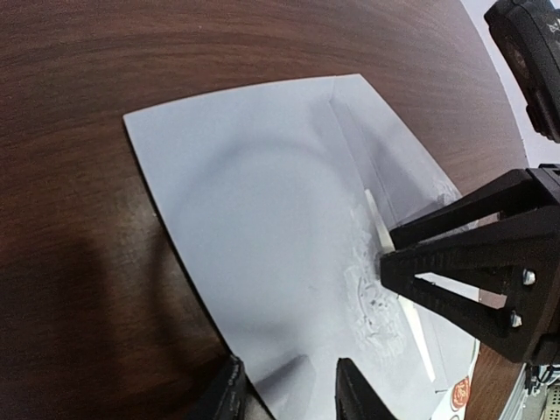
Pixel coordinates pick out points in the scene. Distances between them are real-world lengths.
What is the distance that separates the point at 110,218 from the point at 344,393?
8.9 centimetres

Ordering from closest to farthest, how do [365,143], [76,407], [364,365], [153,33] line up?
[76,407] → [153,33] → [364,365] → [365,143]

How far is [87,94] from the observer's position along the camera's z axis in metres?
0.080

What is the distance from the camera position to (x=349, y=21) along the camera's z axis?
169 millimetres

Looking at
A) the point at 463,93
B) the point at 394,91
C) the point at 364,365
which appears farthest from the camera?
the point at 463,93

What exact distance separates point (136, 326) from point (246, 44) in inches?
4.90

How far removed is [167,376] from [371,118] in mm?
158

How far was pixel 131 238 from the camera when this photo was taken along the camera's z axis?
0.277ft

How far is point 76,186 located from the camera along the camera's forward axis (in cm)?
7.6

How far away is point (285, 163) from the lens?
11.9 cm

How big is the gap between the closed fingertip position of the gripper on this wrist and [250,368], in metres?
0.015

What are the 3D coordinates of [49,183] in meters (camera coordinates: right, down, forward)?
(-0.075, -0.011, 0.071)

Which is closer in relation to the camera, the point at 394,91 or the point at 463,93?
the point at 394,91

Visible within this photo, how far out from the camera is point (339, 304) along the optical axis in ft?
0.396

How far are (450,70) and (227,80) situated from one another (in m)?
0.271

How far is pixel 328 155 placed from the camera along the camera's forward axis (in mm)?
133

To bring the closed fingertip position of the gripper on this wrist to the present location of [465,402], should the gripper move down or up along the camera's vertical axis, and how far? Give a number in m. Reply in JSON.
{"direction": "down", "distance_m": 0.101}

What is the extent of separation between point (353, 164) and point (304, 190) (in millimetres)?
35

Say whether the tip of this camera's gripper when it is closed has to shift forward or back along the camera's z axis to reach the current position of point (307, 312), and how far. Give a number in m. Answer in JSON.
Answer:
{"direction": "forward", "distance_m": 0.019}

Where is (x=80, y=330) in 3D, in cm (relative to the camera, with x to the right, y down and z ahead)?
(-6.3, 3.4, 7.0)

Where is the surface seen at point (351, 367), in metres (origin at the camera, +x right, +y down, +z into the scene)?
(0.020, 0.046, 0.082)

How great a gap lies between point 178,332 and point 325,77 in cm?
13.7

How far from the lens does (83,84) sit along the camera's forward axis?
79mm

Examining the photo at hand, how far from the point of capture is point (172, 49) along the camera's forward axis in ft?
0.326

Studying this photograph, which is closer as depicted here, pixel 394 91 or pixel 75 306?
pixel 75 306

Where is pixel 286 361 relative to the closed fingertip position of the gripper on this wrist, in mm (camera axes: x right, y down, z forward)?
(-1, 2, 11)
